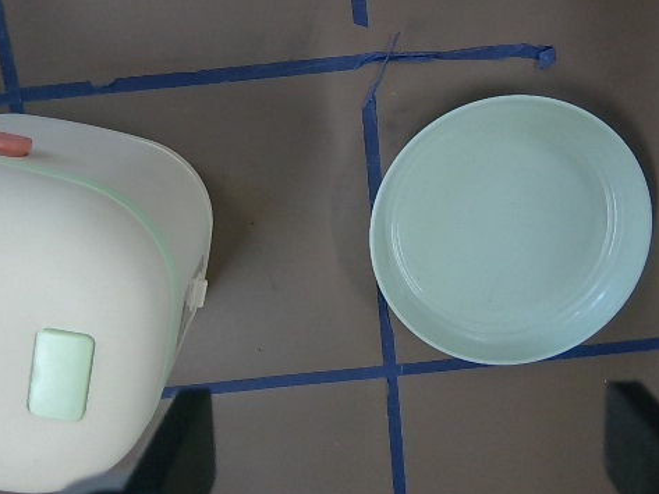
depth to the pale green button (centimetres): 29.1
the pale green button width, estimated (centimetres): 2.5
